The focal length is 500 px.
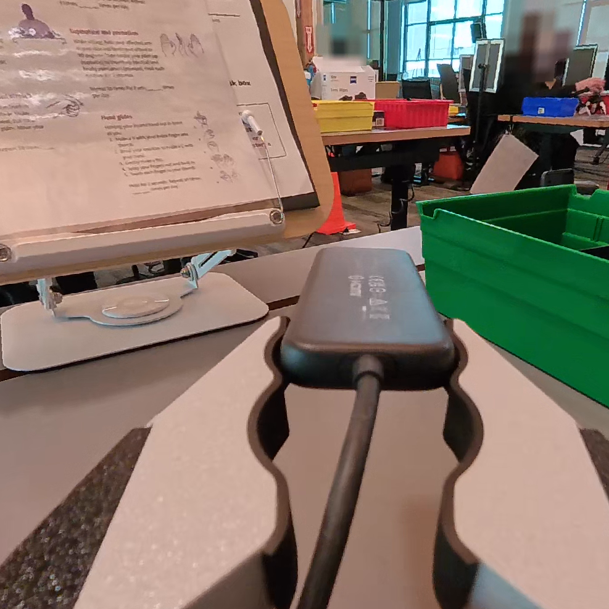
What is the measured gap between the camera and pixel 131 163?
15.80 inches

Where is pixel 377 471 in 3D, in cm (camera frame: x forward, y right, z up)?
(27.7, 4.4, -10.0)

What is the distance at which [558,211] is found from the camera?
0.542m

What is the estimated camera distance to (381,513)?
24.5 centimetres

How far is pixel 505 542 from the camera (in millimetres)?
64

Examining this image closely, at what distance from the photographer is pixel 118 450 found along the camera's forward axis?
0.298 ft

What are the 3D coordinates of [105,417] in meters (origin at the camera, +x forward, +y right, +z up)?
(0.352, -0.133, -0.082)

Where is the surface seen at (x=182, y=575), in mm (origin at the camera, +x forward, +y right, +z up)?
(65, -16, -37)

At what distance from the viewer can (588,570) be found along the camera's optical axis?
0.194ft

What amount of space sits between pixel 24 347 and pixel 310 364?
1.374 ft

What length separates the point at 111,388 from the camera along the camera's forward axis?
39.0 cm

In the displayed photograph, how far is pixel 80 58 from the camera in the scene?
40.6 cm

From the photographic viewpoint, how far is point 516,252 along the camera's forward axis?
0.364 m
